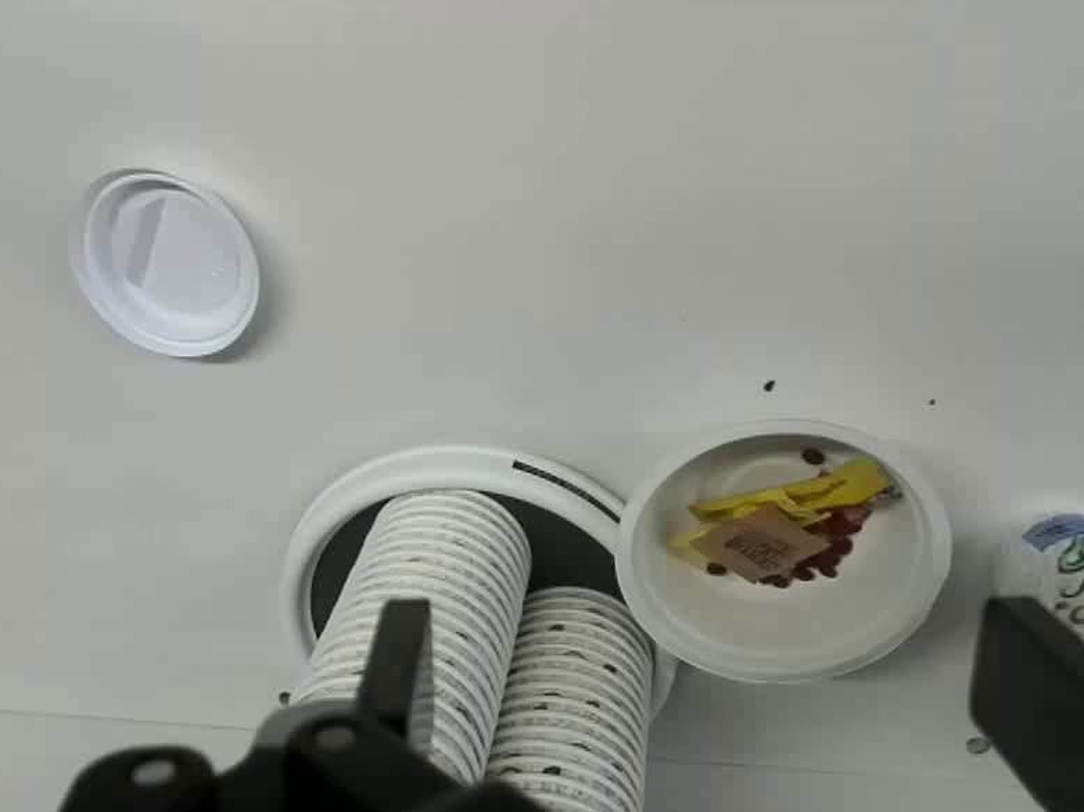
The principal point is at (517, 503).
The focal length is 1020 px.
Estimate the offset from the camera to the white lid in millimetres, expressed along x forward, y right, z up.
(508, -172, 121)
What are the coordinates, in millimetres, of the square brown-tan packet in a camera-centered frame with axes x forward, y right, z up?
(514, 123, -19)
